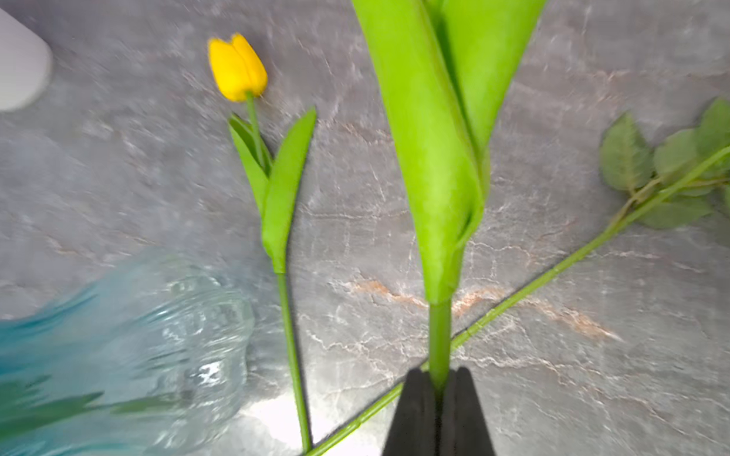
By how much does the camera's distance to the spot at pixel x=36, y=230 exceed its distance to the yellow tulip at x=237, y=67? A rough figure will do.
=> ~6 centimeters
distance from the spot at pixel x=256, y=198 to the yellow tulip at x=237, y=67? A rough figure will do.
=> ~9 centimeters
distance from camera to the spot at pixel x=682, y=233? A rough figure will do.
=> ~23 centimeters
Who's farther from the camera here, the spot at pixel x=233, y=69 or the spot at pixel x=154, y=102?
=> The spot at pixel x=154, y=102
